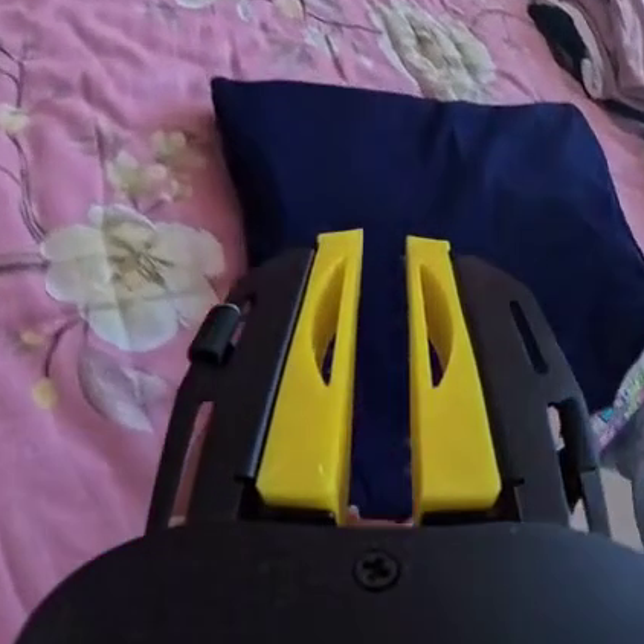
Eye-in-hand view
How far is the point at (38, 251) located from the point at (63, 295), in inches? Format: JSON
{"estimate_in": 1.2}
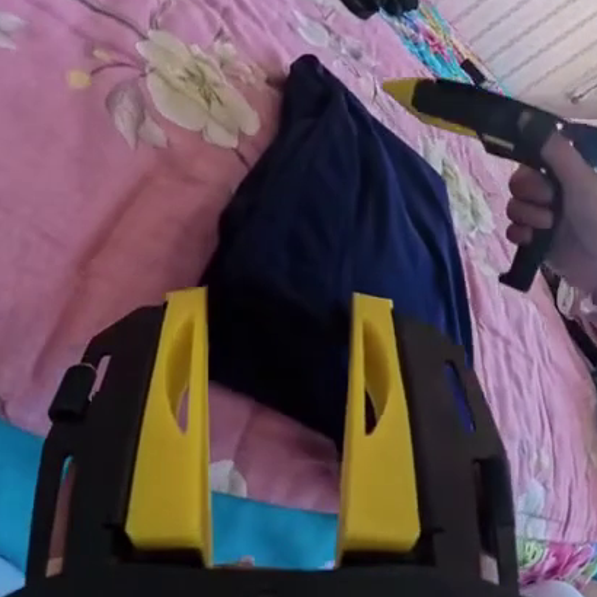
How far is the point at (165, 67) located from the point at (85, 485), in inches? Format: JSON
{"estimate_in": 10.6}
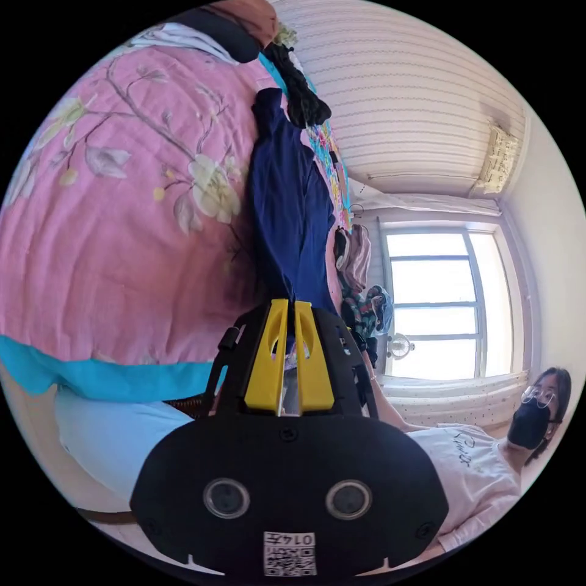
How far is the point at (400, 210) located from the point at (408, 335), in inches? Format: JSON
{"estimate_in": 67.2}
